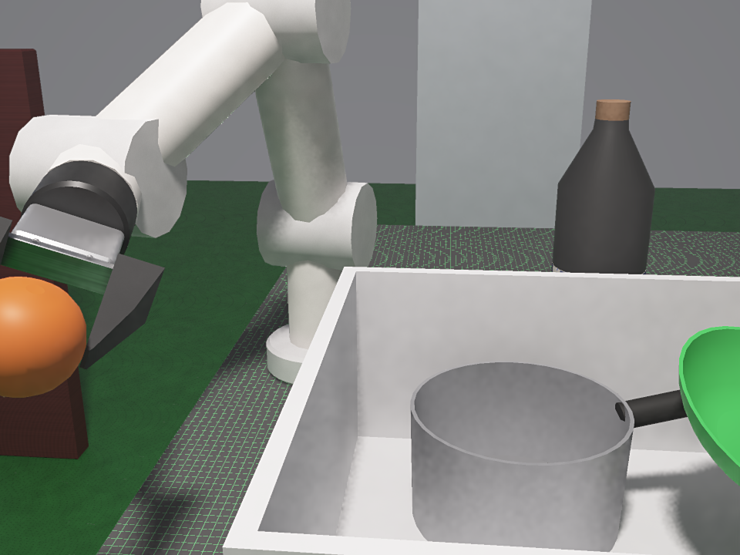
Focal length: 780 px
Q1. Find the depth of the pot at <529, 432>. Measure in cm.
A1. The pot at <529, 432> appears at a camera distance of 69.9 cm.

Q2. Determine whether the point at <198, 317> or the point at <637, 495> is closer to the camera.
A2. Out of the point at <198, 317> and the point at <637, 495>, closest to the camera is the point at <637, 495>.

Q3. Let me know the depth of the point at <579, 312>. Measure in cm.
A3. Measured from the camera, the point at <579, 312> is 69.1 cm away.

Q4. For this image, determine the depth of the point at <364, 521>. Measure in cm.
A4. The distance from the camera to the point at <364, 521> comes out to 62.4 cm.

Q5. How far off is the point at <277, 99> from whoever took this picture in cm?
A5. The point at <277, 99> sits 72.8 cm from the camera.

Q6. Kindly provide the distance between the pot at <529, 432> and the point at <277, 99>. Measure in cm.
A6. The distance from the pot at <529, 432> to the point at <277, 99> is 38.2 cm.

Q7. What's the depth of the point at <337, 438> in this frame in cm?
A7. By my estimate, the point at <337, 438> is 60.3 cm from the camera.

